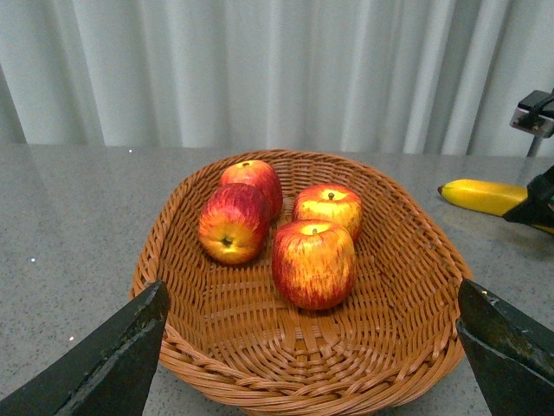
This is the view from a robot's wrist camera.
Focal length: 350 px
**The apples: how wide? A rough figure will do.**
Roughly 65 millimeters.

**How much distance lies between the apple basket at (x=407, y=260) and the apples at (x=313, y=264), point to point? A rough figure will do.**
Roughly 96 millimeters.

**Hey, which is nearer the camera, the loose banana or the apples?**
The apples.

